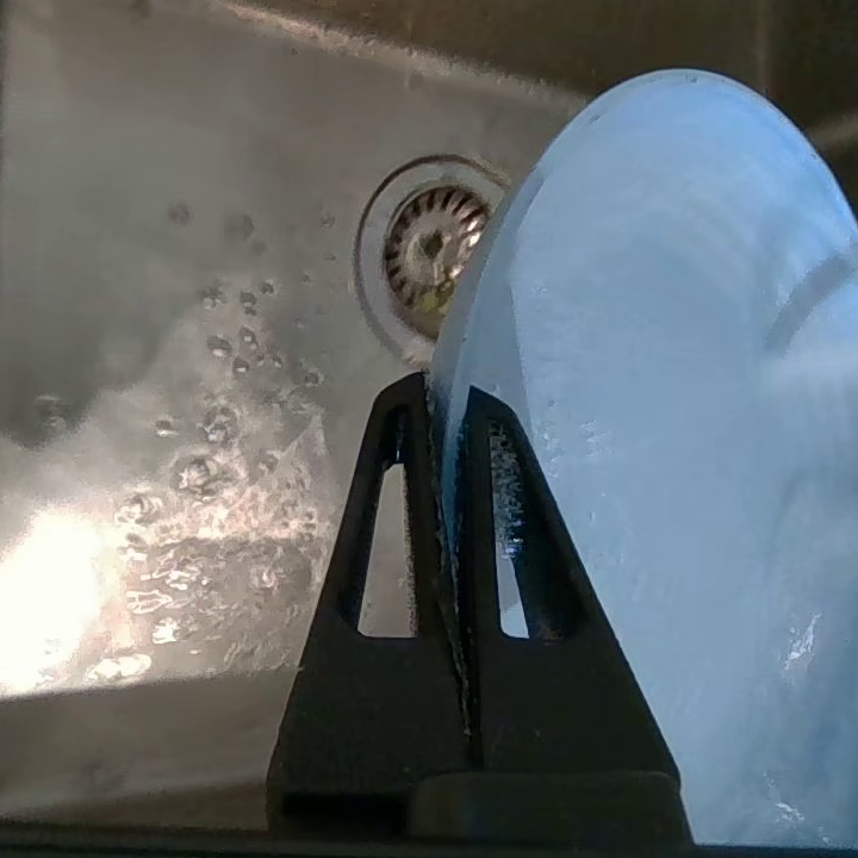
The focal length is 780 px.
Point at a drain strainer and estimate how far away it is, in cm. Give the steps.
Pixel: (434, 200)
Opposite edges: (376, 332), (455, 157)
Span in pixels = √((455 − 376)² + (332 − 157)²) = 192 px
Physical span ≈ 10.5 cm
Depth = focal length × physical span ÷ span in pixels = 780 × 10.5 ÷ 192 = 42.7 cm
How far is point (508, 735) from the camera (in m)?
0.075
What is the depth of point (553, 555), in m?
0.102
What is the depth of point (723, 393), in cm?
19.7
